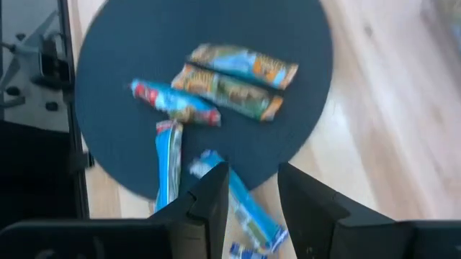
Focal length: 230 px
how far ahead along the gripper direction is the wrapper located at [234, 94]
0.18 meters
